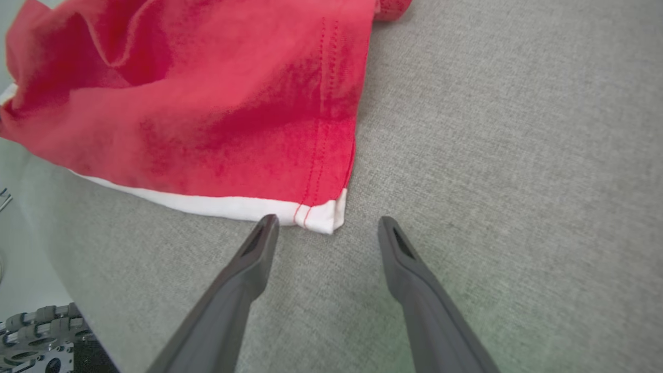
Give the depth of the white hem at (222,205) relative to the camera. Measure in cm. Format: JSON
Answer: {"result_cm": 11.8}
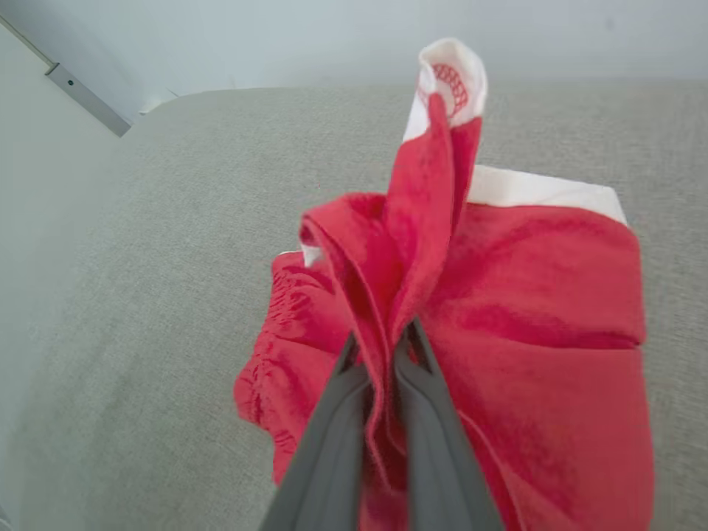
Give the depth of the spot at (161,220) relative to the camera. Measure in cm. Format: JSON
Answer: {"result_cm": 33.9}
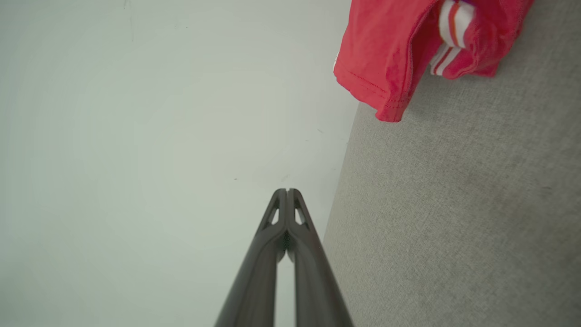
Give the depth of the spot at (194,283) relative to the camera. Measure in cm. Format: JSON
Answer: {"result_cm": 63.4}
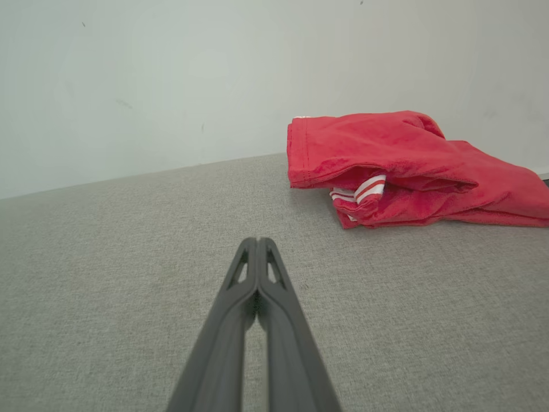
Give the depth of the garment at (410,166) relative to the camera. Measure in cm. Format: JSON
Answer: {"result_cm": 22.1}
